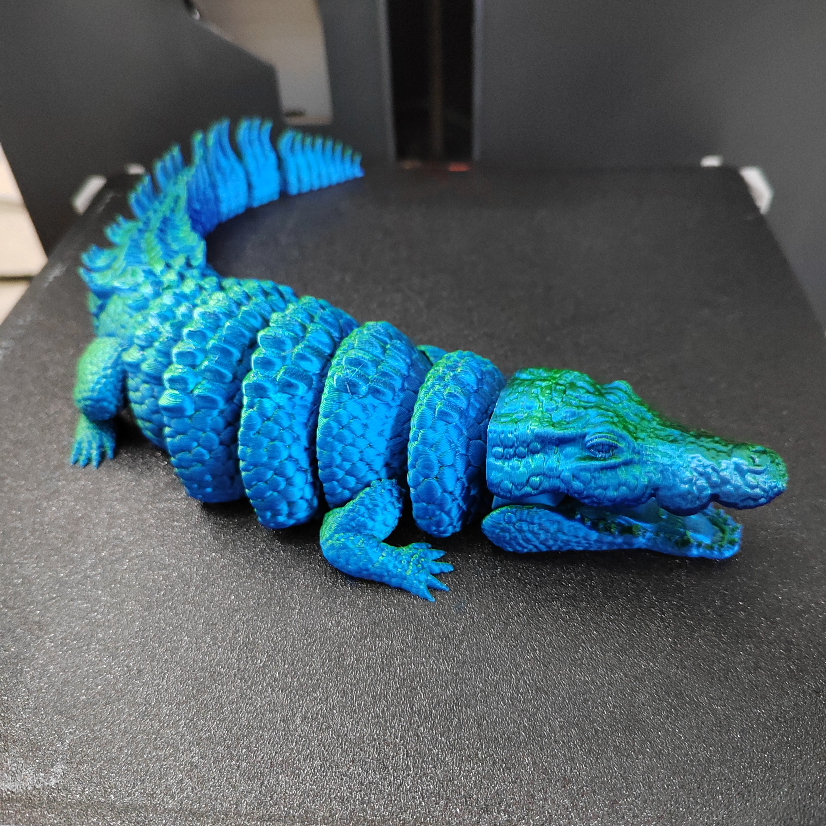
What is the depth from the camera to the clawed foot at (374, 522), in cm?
15.9
